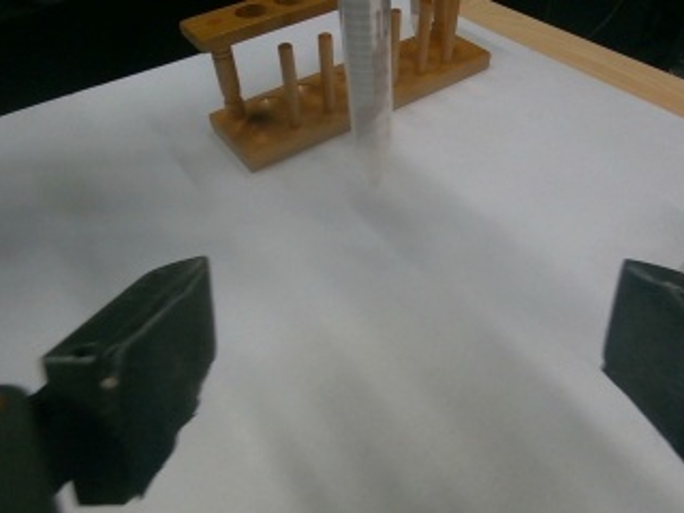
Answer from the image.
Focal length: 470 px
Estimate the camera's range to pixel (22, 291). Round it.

About 27 cm.

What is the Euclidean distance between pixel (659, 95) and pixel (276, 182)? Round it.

About 36 cm.

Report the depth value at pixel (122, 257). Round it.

About 29 cm.

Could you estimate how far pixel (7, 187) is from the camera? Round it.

About 34 cm.

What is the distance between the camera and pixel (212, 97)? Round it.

About 40 cm.

